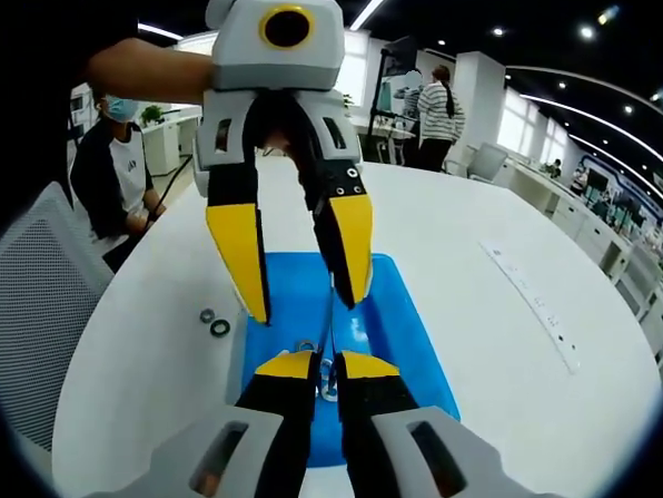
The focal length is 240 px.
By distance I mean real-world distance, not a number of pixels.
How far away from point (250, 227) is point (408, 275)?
23.6cm

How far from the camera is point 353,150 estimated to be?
120mm

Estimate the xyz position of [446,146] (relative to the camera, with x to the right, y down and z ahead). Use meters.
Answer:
(1.028, -0.909, 1.772)

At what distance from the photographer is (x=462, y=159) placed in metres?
3.271

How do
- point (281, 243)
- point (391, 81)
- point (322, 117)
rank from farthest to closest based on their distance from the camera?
point (391, 81) → point (281, 243) → point (322, 117)

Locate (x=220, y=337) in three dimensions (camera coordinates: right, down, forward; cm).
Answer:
(-9.8, 7.9, 18.3)

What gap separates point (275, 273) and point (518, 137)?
5694 mm

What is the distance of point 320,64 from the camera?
102 mm

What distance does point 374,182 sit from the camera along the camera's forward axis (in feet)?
1.828

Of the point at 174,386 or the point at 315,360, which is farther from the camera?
the point at 174,386

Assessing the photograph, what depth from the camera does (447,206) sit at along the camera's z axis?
1.632 feet

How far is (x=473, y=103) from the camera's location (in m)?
2.807

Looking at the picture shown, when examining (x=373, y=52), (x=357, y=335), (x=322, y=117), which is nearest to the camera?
(x=322, y=117)

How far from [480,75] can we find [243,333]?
4.519 metres

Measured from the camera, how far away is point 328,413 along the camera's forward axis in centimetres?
14.0

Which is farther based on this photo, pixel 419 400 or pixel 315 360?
pixel 419 400

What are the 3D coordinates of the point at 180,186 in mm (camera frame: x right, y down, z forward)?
(-1721, -708, 2220)

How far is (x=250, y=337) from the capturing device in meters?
0.138

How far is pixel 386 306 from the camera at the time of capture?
0.674 feet

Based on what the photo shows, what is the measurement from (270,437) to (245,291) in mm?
56

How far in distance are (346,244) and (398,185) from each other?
0.513 m

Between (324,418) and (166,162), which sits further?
(166,162)

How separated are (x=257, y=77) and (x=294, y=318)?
0.194m
